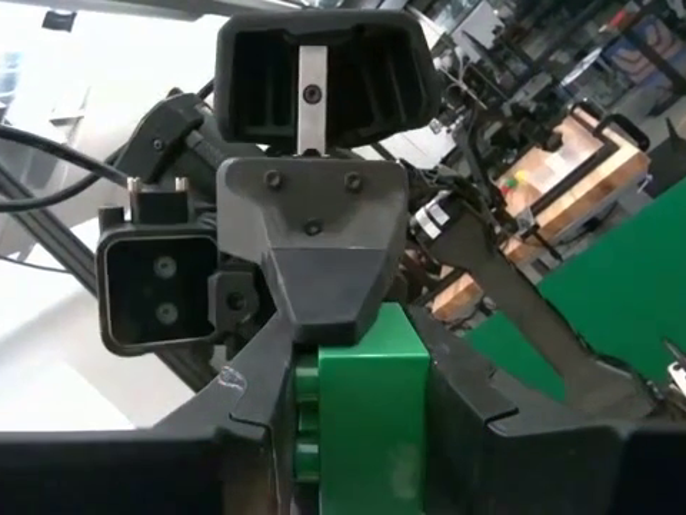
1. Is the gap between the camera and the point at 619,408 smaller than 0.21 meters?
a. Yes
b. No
b
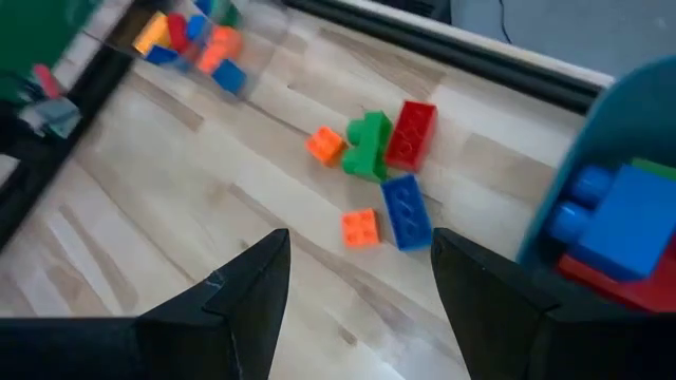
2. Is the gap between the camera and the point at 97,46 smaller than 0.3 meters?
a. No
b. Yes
a
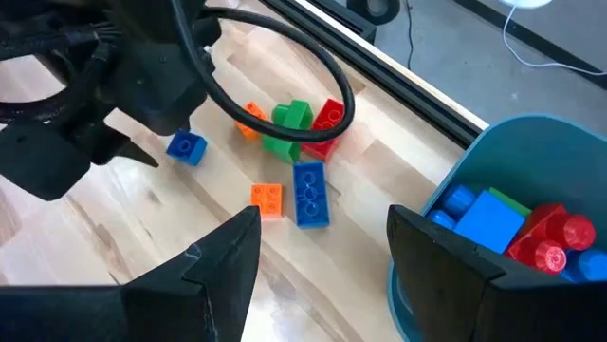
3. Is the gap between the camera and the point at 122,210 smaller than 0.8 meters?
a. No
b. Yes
b
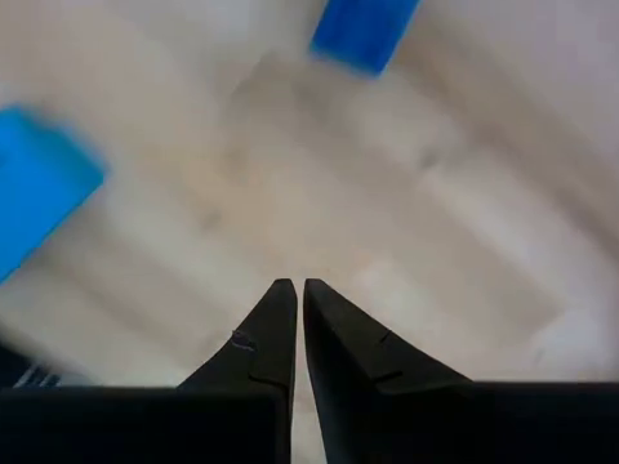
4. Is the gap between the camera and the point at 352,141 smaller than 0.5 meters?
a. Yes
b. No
a
